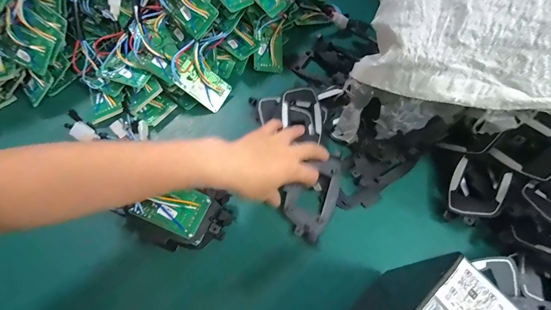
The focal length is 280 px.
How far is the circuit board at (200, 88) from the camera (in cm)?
41.0
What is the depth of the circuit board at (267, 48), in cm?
46.0
